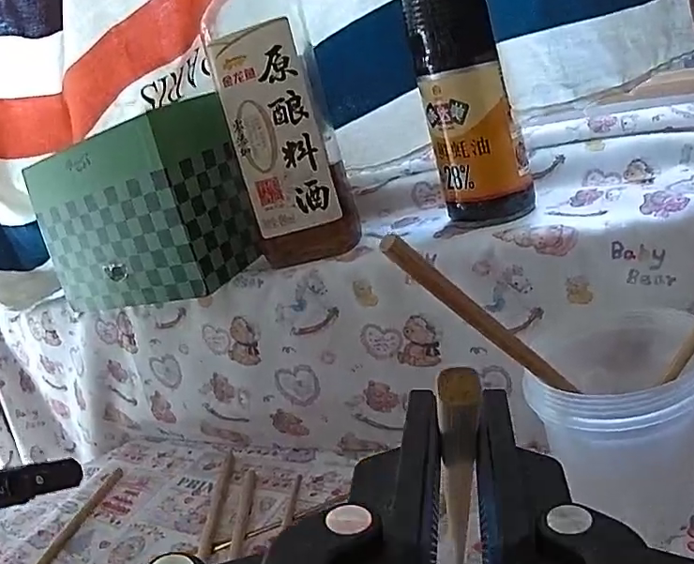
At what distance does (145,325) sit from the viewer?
1.521 ft

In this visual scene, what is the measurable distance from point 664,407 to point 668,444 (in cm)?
2.4

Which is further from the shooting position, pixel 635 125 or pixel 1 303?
pixel 1 303

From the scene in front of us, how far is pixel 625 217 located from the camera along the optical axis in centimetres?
29.5

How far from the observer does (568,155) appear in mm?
390

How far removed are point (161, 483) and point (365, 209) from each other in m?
0.288

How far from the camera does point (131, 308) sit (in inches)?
18.41

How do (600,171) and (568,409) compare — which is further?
(600,171)

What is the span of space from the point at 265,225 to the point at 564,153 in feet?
0.725

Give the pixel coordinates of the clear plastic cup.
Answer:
(620,440)

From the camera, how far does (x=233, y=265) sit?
1.387ft

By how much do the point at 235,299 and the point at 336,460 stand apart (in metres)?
0.141

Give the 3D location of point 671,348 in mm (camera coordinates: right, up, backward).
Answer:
(165, -36, -261)

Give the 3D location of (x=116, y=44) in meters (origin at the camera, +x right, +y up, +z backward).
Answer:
(-0.216, 0.207, -0.460)

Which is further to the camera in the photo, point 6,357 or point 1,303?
point 6,357

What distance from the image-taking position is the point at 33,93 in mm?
522

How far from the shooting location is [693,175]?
32.3cm

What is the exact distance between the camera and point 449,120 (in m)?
0.339
